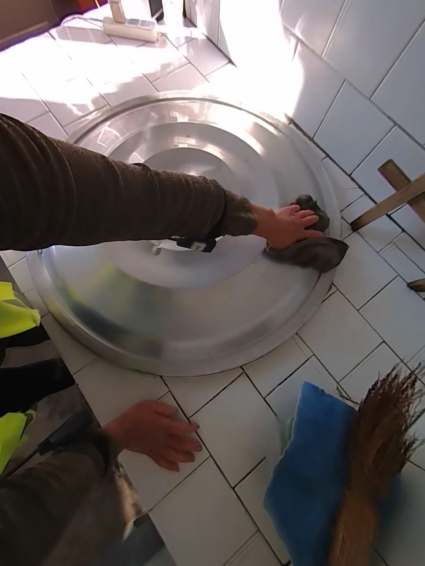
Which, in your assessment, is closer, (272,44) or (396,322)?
(396,322)

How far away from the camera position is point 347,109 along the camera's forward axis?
51.1 centimetres

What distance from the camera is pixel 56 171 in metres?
0.158

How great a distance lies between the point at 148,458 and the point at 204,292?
0.346 m

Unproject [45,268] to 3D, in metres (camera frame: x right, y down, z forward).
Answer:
(-0.387, -0.034, 0.490)

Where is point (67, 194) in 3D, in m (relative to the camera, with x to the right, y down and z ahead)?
(-0.116, -0.071, 0.169)

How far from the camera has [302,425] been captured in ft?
1.221

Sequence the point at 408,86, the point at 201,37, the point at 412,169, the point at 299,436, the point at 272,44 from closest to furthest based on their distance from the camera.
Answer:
the point at 299,436 < the point at 408,86 < the point at 412,169 < the point at 272,44 < the point at 201,37

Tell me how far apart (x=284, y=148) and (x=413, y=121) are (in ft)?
0.838

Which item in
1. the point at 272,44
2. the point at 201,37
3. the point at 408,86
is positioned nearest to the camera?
the point at 408,86

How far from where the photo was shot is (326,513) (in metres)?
0.323

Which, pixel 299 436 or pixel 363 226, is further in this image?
pixel 363 226

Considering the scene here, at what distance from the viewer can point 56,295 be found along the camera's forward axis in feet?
1.572

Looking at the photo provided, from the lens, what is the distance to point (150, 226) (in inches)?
9.53

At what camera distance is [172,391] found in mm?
452

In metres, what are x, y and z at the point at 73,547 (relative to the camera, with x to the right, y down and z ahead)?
(-0.662, 1.254, 1.000)

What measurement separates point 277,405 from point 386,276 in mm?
422

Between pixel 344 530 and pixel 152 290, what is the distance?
1.603 feet

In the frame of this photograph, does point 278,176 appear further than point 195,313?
Yes

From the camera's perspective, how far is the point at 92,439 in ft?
1.072

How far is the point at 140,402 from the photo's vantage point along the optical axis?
0.434m

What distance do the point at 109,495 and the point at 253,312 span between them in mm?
1143

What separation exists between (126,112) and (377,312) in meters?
0.860
